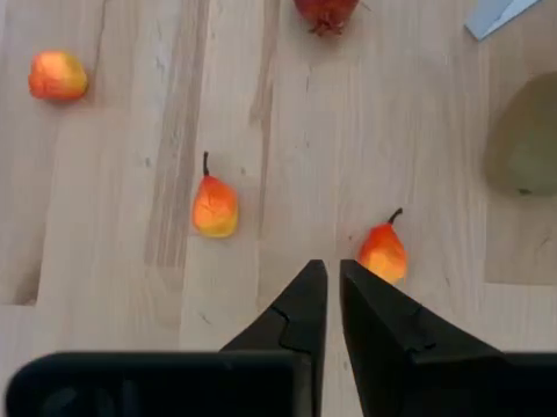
From where the picture was taken, the orange pear at (x=384, y=251) is about 20 cm away.
The spot at pixel (x=380, y=122) and the orange pear at (x=384, y=251) sit about 9 cm from each other.
The depth of the spot at pixel (x=297, y=123) is 24 cm.
The depth of the spot at pixel (x=248, y=241) is 24 cm.
Between the spot at pixel (x=507, y=301) and the spot at pixel (x=98, y=206), the distance is 26 cm.
The spot at pixel (x=472, y=155) lies at a distance from the spot at pixel (x=248, y=241) of about 15 cm.
The spot at pixel (x=59, y=187) lies at roughly 25 cm from the camera.
